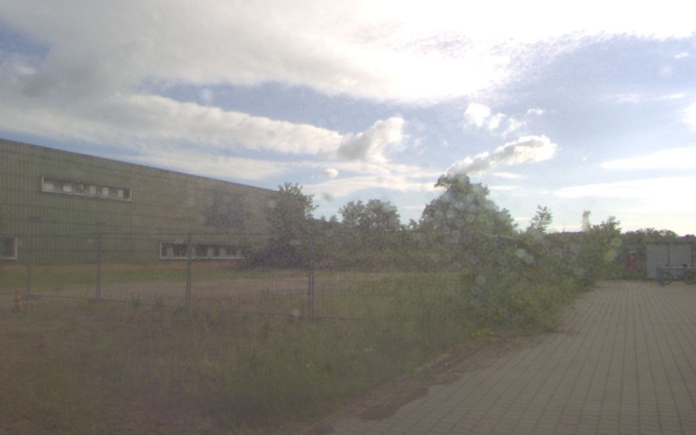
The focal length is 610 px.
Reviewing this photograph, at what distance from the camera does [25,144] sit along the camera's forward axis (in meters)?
48.5

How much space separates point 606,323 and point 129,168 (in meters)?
53.6

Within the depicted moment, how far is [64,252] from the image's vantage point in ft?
170

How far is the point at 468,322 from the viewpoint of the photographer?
11.6m

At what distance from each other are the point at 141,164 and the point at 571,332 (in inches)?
2182

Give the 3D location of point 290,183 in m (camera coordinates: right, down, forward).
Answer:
(-5.41, -2.97, 56.91)

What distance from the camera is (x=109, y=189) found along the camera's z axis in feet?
189

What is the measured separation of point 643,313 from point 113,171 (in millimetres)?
51317

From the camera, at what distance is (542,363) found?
354 inches

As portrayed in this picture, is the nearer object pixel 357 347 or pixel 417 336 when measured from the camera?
pixel 357 347

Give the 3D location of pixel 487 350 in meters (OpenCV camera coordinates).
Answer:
(2.19, 2.04, 10.00)

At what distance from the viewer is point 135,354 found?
8.82 meters

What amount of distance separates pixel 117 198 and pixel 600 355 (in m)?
54.9

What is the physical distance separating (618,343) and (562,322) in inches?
127

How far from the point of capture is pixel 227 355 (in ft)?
29.4

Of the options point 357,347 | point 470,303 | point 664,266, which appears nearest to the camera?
point 357,347

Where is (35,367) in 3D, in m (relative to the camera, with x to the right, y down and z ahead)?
(-4.24, 1.96, 7.84)

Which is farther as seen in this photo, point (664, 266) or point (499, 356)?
point (664, 266)

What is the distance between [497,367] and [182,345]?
14.9 ft

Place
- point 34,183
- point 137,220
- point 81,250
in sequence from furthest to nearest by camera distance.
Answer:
point 137,220, point 81,250, point 34,183

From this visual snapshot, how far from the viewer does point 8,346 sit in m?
9.50

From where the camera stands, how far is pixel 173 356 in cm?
875

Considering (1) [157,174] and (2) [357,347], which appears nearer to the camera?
(2) [357,347]
